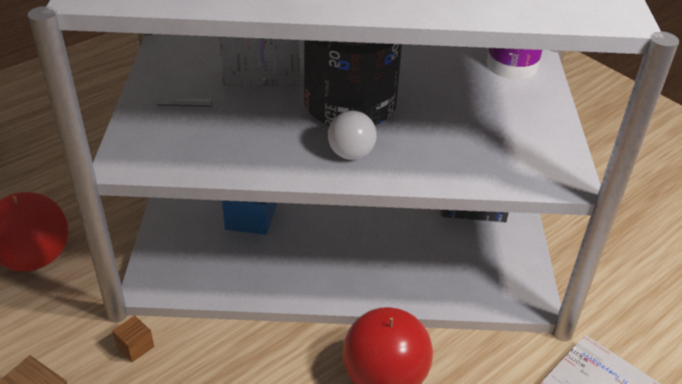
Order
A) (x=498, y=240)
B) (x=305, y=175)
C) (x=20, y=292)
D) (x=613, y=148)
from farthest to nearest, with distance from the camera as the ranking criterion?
(x=498, y=240) > (x=20, y=292) > (x=305, y=175) > (x=613, y=148)

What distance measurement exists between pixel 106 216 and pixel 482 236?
0.420 m

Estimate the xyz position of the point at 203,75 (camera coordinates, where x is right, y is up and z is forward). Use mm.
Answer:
(-139, 117, 800)

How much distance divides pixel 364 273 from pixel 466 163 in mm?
182

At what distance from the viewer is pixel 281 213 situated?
888 millimetres

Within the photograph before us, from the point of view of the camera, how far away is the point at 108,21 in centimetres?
56.9

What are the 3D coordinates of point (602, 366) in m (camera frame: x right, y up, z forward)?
(0.243, -0.163, 0.738)

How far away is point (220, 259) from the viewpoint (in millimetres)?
833

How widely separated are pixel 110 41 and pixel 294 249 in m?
0.517

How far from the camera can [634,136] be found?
2.007 ft

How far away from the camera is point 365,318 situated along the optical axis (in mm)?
709

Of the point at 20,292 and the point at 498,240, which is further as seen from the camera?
the point at 498,240

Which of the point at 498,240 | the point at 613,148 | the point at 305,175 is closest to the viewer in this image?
the point at 613,148

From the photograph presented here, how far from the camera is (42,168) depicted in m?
0.952

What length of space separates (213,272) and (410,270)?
0.205 m

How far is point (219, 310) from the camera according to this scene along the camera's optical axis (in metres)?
0.782

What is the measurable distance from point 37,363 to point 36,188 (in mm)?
300

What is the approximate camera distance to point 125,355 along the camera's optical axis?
0.753 metres

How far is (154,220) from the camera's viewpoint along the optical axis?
873 millimetres

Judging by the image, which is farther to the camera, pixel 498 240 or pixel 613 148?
pixel 498 240

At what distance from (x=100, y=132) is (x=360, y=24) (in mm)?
545

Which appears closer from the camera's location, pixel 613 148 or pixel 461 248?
pixel 613 148

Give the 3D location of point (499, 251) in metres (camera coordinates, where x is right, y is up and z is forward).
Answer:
(0.171, -0.064, 0.853)
